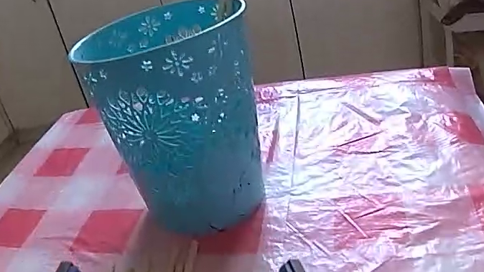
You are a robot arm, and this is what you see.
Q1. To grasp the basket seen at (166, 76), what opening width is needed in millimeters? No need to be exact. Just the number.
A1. 104

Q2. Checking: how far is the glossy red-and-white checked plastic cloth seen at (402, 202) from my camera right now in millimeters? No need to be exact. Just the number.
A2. 303

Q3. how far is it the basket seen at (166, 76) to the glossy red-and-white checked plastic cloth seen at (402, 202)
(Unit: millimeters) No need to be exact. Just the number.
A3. 198

